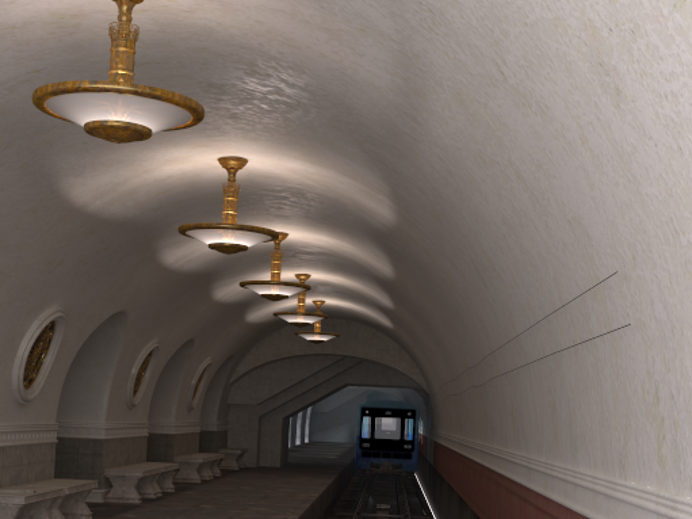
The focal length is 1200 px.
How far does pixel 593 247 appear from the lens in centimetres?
568

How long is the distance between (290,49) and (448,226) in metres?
2.68

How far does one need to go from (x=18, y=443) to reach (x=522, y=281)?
8.04 metres

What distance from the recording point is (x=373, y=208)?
494 inches

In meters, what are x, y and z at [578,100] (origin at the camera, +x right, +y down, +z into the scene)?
(0.92, -0.62, 4.79)

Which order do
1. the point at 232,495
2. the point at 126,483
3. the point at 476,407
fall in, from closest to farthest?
the point at 476,407 → the point at 126,483 → the point at 232,495

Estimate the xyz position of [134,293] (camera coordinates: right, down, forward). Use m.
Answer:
(-2.98, 0.49, 17.05)

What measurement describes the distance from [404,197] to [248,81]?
215cm

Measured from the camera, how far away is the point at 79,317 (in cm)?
1545

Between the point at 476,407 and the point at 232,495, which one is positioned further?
the point at 232,495

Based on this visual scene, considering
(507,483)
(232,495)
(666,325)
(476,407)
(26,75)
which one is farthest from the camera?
(232,495)

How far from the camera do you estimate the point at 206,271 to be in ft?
62.1

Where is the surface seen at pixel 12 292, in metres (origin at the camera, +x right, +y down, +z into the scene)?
(-3.50, 0.35, 12.69)

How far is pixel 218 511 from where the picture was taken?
694 inches

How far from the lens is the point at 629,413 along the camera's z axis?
569 centimetres

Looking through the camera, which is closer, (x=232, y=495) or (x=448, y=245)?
(x=448, y=245)

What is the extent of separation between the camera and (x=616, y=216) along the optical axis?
5038 millimetres

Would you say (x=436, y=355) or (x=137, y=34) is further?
(x=436, y=355)

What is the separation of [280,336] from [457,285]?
19.2 m

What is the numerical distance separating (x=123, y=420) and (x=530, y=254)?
13544mm

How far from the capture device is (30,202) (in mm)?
11294

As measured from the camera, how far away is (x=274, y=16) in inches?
293

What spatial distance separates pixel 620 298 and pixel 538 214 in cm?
130
